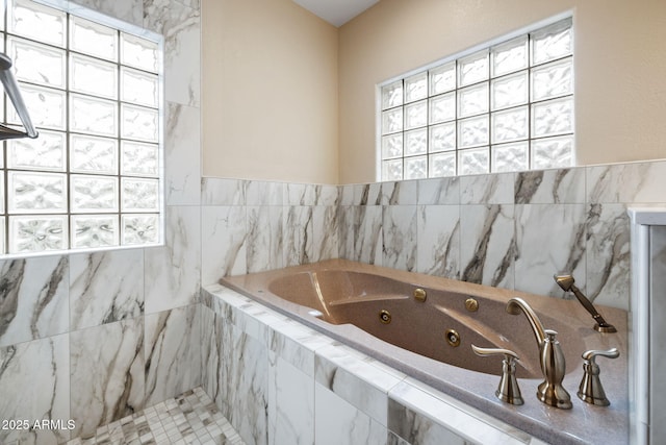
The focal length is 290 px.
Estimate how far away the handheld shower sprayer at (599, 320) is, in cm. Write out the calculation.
Endpoints: (560, 274), (608, 333)
Actual span ≈ 31.0 cm
Apparent span = √((608 − 560)² + (333 − 274)²) = 76 px
Depth = focal length × actual span / apparent span = 290 × 31.0 / 76 = 118.3 cm
